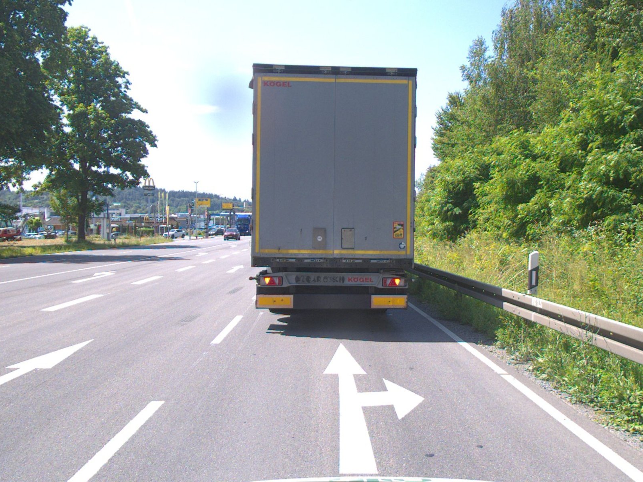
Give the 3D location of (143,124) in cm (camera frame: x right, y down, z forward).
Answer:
(-1612, -1010, 5939)

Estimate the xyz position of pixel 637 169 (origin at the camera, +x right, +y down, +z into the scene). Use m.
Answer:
(7.10, -1.53, 14.30)

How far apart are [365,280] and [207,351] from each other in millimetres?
2945

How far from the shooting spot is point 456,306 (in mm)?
12232

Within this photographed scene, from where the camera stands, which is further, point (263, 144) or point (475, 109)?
point (475, 109)

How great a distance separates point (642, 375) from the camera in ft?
19.2

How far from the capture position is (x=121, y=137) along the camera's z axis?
182ft

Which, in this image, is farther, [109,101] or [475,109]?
[109,101]

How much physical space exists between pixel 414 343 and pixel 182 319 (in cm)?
434

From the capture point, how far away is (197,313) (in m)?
12.4

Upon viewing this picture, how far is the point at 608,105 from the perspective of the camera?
53.1 feet

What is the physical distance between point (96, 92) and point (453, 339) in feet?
171

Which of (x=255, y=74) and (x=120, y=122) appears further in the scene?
(x=120, y=122)

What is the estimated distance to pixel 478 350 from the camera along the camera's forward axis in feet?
28.4

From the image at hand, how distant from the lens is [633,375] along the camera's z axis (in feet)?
19.1

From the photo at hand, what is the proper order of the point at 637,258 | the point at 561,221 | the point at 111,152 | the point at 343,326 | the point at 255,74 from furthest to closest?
1. the point at 111,152
2. the point at 561,221
3. the point at 637,258
4. the point at 343,326
5. the point at 255,74

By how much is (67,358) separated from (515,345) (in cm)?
589

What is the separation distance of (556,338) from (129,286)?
12.5 metres

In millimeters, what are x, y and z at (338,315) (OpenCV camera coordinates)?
(322, 1348, 12398)

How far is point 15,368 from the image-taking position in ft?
24.5

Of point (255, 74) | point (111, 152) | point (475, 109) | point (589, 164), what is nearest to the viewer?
point (255, 74)

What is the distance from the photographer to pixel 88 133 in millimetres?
53827

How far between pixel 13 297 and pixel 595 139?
14857 mm
